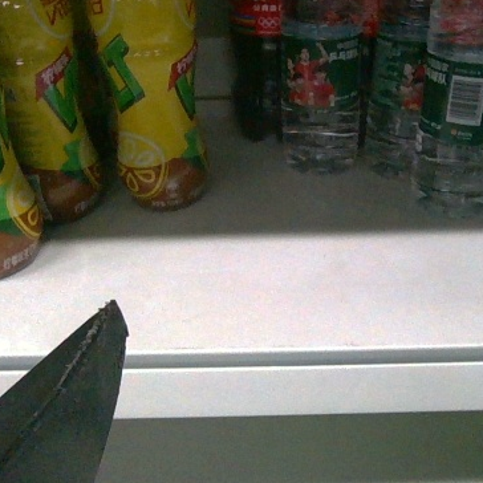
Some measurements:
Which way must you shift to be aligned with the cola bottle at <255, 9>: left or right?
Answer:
Left
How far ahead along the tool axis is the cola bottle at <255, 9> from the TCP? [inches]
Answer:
Roughly 15.3 inches
